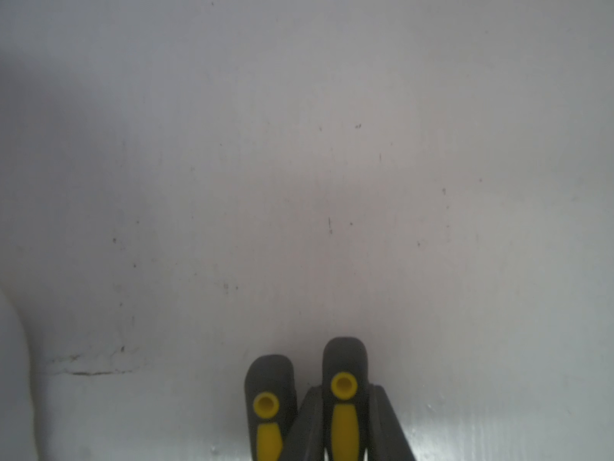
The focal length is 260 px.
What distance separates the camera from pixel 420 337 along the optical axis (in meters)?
0.100

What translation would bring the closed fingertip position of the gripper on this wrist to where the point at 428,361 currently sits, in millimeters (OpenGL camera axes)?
(42, 5, -6)

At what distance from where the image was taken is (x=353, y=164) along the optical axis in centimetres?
10.9

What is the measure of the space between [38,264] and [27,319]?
20mm

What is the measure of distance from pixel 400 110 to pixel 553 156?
0.069 m

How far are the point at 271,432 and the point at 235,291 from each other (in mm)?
48

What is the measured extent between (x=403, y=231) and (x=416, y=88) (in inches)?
2.31

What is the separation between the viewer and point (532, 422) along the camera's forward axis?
9.4cm

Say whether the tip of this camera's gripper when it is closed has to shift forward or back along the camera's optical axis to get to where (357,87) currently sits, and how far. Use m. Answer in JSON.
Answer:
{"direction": "forward", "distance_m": 0.019}

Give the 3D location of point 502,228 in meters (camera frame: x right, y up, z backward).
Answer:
(0.083, 0.001, -0.102)

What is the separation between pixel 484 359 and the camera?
0.097 meters

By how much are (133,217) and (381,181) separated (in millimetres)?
102

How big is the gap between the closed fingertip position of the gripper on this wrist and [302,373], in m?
0.012

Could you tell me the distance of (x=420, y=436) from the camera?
0.096 meters

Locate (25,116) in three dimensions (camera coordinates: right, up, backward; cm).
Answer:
(-11.1, 4.2, -11.4)

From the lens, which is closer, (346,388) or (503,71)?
(346,388)

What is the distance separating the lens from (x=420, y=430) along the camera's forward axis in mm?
97

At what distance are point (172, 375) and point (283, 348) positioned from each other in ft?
0.143

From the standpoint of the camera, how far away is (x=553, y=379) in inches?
3.74

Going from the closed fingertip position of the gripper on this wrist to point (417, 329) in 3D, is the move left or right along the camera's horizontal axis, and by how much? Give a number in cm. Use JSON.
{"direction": "right", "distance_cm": 3.8}

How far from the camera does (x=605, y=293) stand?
0.097 metres

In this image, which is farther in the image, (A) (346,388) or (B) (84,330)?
(B) (84,330)

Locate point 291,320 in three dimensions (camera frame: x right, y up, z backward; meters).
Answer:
(-0.006, -0.034, -0.103)

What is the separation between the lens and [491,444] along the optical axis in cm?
9.4

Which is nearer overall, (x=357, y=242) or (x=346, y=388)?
(x=346, y=388)
